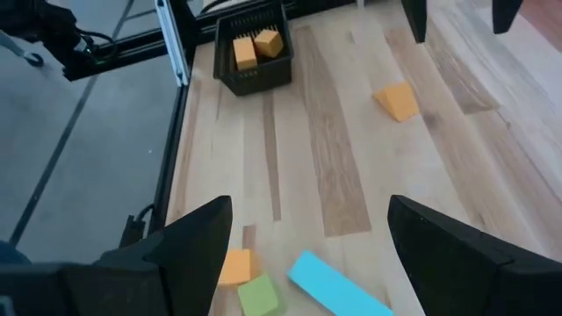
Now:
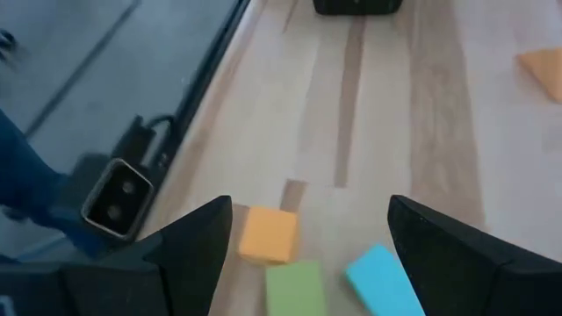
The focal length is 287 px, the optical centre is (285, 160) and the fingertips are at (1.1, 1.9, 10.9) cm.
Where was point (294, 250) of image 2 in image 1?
[252, 272]
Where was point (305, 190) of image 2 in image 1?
[256, 230]
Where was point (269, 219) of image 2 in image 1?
[233, 258]
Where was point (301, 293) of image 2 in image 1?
[261, 296]
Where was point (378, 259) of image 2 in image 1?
[305, 261]
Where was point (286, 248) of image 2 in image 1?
[248, 272]
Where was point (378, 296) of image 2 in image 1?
[309, 284]
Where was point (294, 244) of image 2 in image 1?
[252, 268]
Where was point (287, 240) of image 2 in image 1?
[248, 267]
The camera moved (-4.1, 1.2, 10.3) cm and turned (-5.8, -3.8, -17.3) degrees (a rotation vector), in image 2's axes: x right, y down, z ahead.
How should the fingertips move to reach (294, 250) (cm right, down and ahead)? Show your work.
Match in image 1: (252, 272)
Lens distortion: small
With the camera's turn undone = (252, 272) rotated by (5.8, 3.8, 17.3) degrees = (245, 228)
Shift in x = 245 − 294 = -49 px
Pixels from centre = 245 − 285 = -40 px
Depth = (focal length × move right − pixels from centre × move ahead) / shift = (287 × (-4.1) − (-40) × 10.3) / (-49) = (-1176.7 − (-412)) / (-49) = -764.7 / (-49) = 15.6 cm
Right of the camera = (x − centre x) × depth / focal length = (294 − 285) × 15.6 / 287 = 0.5 cm
Down from the camera = (y − centre y) × depth / focal length = (250 − 160) × 15.6 / 287 = 4.9 cm
Offset = (right, down, depth) − fingertips = (0.5, 4.9, 15.6) − (1.1, 1.9, 10.9) = (-0.6, 3.0, 4.7) cm
Between the fingers? no
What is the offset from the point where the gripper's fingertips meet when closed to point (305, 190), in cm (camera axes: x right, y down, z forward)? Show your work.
Match in image 1: (256, 230)
Lens distortion: small
With the camera's turn undone = (256, 230) rotated by (5.8, 3.8, 17.3) degrees = (260, 191)
Shift in x = 260 − 305 = -45 px
Pixels from centre = 260 − 285 = -25 px
Depth = (focal length × move right − pixels from centre × move ahead) / shift = (287 × (-4.1) − (-25) × 10.3) / (-45) = (-1176.7 − (-257.5)) / (-45) = -919.2 / (-45) = 20.4 cm
Right of the camera = (x − centre x) × depth / focal length = (305 − 285) × 20.4 / 287 = 1.4 cm
Down from the camera = (y − centre y) × depth / focal length = (190 − 160) × 20.4 / 287 = 2.1 cm
Offset = (right, down, depth) − fingertips = (1.4, 2.1, 20.4) − (1.1, 1.9, 10.9) = (0.3, 0.2, 9.5) cm
Between the fingers? no
